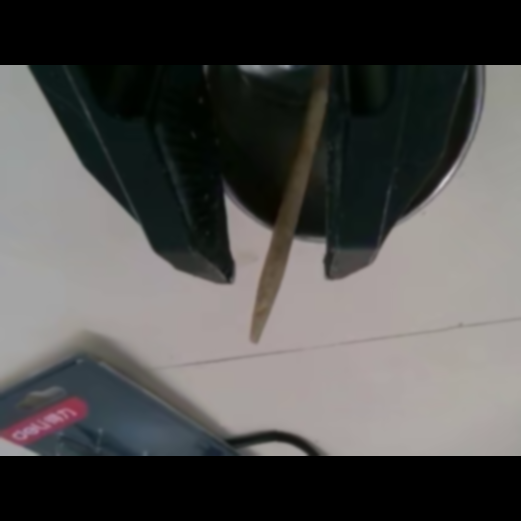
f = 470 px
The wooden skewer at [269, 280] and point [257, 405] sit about 19.2 centimetres from each other.
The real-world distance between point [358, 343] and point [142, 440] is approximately 14.3 centimetres.
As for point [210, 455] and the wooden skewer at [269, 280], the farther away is point [210, 455].
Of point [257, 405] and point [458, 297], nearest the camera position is point [458, 297].
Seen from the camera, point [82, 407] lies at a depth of 25.6 centimetres.
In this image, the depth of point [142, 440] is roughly 28.3 centimetres.
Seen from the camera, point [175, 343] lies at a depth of 25.1 centimetres.
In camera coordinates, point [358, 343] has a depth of 25.8 centimetres.
